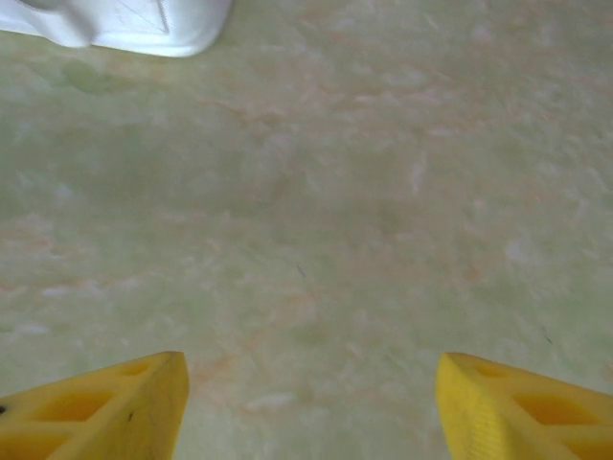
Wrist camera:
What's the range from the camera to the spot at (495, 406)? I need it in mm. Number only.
66
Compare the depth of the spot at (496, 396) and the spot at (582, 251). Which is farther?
spot at (582, 251)
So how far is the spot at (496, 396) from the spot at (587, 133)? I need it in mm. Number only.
375
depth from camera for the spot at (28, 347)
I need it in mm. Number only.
234
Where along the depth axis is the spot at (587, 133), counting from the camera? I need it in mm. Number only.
344
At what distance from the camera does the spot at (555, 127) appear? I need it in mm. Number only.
341
